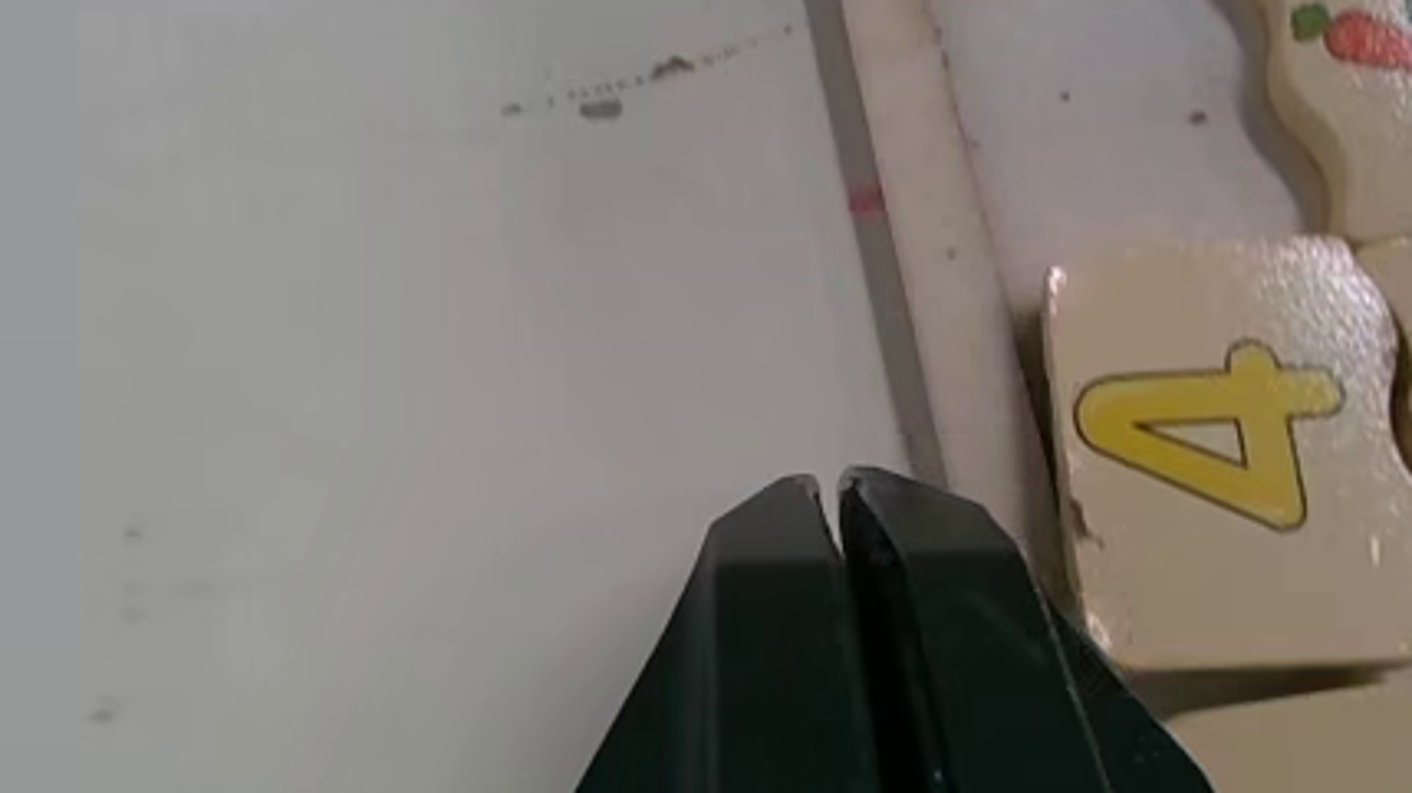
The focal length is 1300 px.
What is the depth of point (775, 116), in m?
0.126
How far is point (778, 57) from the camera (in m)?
0.128
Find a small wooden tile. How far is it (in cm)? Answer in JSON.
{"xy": [1249, 521], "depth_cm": 10.2}
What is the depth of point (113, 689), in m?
0.113
